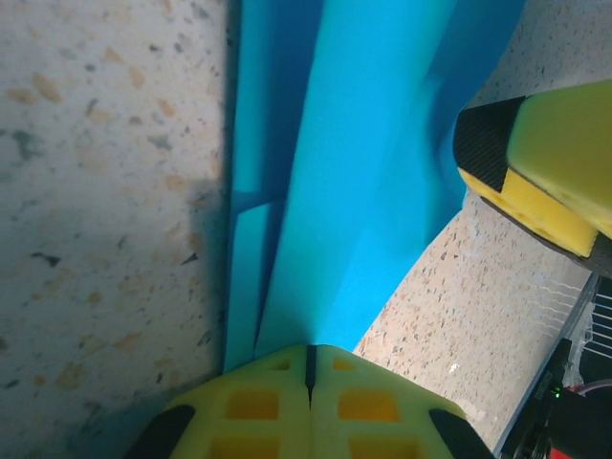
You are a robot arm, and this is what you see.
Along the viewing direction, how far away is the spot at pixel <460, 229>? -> 15.0 centimetres.
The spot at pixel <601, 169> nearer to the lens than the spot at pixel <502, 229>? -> Yep.
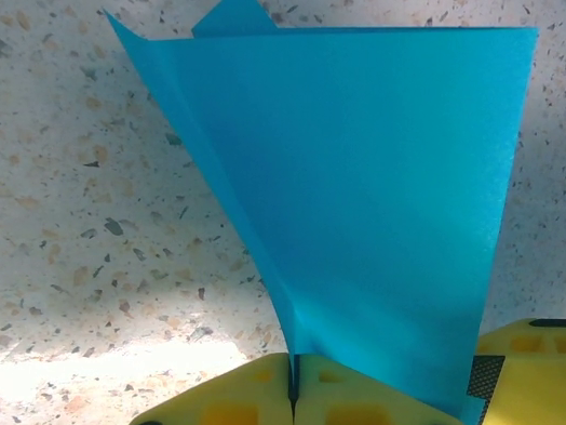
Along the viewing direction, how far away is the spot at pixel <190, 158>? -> 10.8 centimetres.
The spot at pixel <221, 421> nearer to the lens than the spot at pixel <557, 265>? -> Yep.
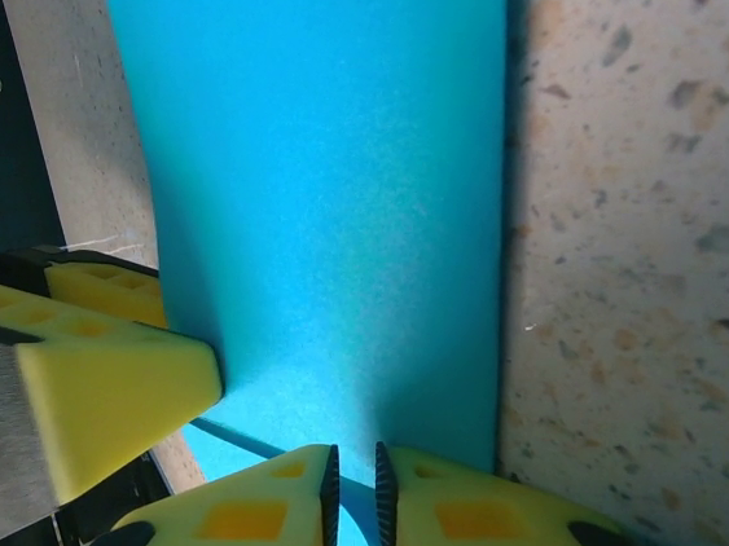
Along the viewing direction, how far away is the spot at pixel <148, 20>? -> 10.6 centimetres.
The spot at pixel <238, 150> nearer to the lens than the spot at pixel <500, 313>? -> Nope.
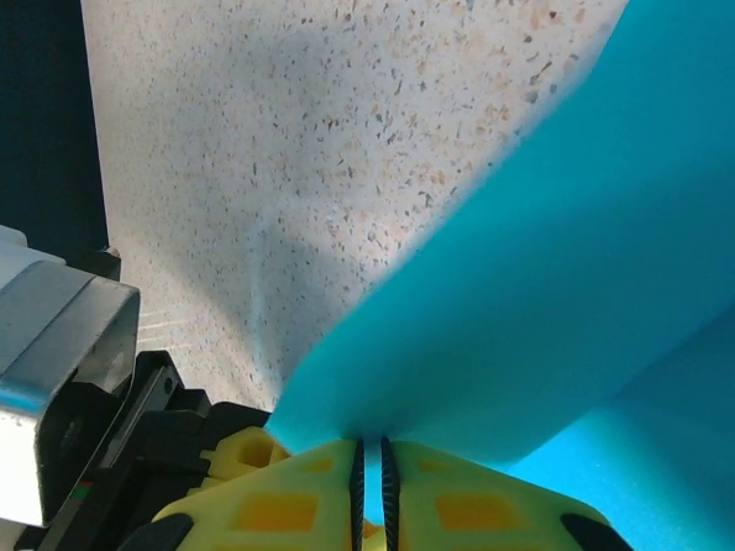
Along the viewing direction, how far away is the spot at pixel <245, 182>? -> 22.1 centimetres.
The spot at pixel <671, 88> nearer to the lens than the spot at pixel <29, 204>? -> Yep.
